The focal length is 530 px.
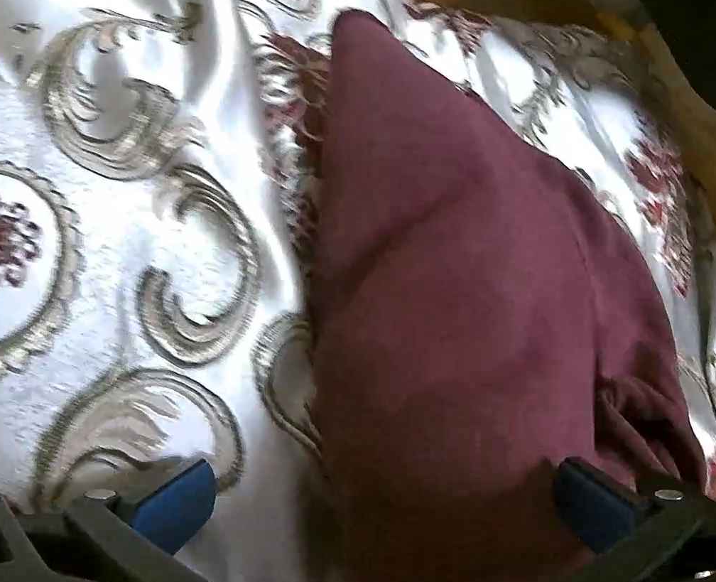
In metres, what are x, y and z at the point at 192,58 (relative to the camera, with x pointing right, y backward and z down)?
(-0.071, -0.206, -0.101)

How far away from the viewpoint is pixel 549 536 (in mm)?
124

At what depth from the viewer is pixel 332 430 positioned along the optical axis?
152 mm

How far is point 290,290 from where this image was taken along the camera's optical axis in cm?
18.6

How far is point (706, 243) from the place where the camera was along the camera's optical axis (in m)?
0.454

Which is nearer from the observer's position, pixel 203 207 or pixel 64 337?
pixel 64 337

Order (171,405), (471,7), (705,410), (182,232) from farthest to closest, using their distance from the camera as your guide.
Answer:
1. (471,7)
2. (705,410)
3. (182,232)
4. (171,405)

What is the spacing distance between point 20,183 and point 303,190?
0.110 metres

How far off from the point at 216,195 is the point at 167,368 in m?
0.065

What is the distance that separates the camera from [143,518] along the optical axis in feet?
0.318

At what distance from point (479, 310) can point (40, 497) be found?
136 millimetres

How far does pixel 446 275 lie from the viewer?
16.4 centimetres

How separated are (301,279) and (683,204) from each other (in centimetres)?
42.1

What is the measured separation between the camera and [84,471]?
0.122 metres

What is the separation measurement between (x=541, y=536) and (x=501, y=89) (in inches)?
13.20

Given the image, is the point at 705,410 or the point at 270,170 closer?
the point at 270,170

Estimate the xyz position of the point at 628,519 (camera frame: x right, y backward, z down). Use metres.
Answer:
(0.057, -0.094, 0.047)

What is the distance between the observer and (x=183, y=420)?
149 mm

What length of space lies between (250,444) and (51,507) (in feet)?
0.215

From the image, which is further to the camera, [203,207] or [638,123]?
[638,123]

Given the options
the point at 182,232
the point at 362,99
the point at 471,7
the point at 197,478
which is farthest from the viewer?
the point at 471,7

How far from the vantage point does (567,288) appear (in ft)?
0.622

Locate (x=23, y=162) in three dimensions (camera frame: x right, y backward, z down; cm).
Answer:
(-11.7, -15.5, -4.7)
